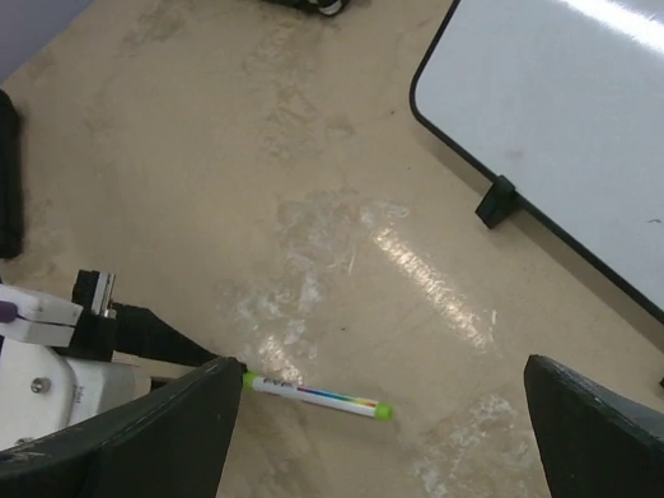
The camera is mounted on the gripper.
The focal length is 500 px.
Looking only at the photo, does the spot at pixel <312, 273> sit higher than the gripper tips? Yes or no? Yes.
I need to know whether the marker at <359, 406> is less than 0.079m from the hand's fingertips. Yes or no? no
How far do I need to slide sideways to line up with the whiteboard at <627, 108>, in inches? Just about 5.2in to the right.
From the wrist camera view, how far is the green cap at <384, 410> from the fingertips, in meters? About 0.168m from the green cap at <384, 410>.
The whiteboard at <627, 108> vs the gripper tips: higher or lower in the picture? In the picture, the whiteboard at <627, 108> appears higher than the gripper tips.
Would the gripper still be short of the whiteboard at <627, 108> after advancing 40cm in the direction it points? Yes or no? no
